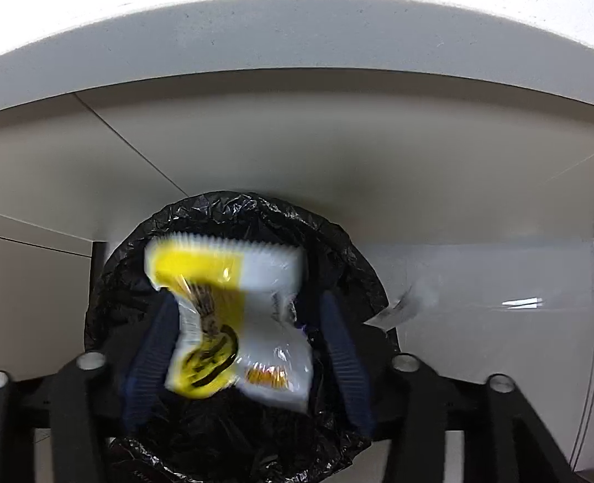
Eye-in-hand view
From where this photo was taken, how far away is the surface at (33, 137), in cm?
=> 19.0 cm.
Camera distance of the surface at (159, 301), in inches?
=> 4.1 in.
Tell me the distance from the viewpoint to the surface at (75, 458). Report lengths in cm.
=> 4.4 cm.
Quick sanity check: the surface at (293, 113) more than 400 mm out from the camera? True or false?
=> False.
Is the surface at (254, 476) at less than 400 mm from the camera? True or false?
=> True.
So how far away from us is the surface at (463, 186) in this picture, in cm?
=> 30.7 cm.
